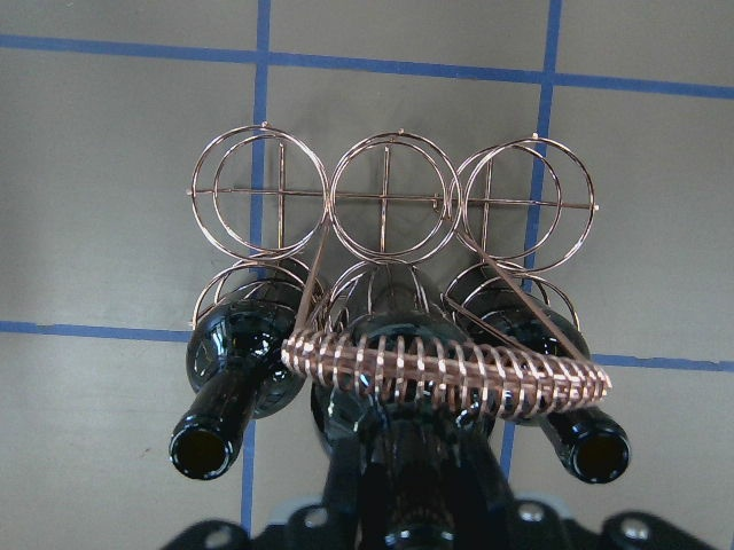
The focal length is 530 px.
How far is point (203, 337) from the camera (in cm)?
29.8
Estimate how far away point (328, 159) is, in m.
0.445
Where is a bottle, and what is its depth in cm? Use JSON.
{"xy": [241, 380], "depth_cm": 25.2}
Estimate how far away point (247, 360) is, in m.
0.274
